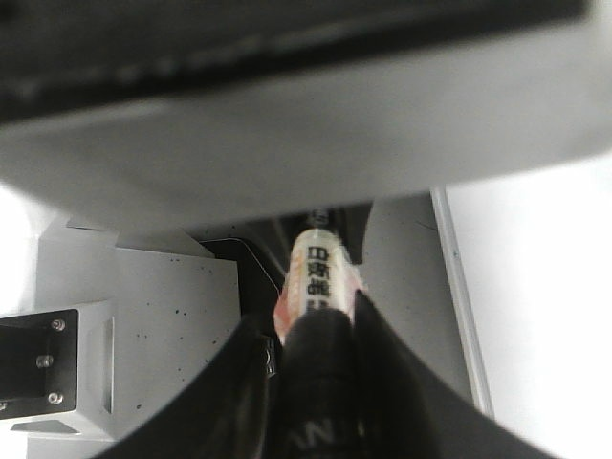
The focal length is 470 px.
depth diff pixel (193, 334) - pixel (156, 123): 661 millimeters.
